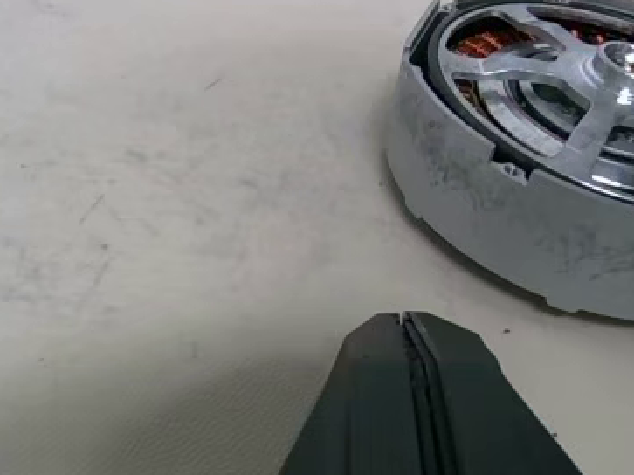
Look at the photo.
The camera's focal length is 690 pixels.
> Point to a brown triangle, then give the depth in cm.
I don't see any brown triangle in this image.
> Estimate the distance from the camera to the motor housing @ (606,247).
11.7 cm.
